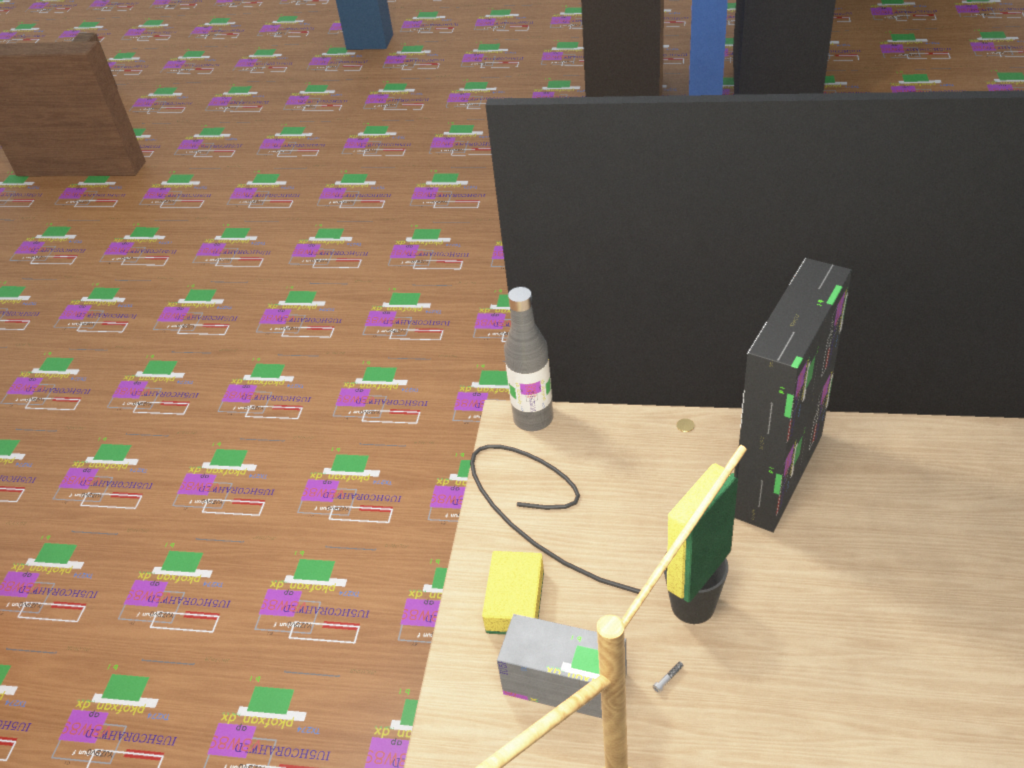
What's the 3D distance the bottle located at (527, 366) to the spot at (522, 614)? A rough figure will do. -> Roughly 1 foot.
Looking at this photo, what's the depth of the bottle located at (527, 366)? A rough figure will do. -> Roughly 4 feet.
So how far away from us is the spot at (702, 544) in this picture? A rough figure will do. -> Roughly 3 feet.
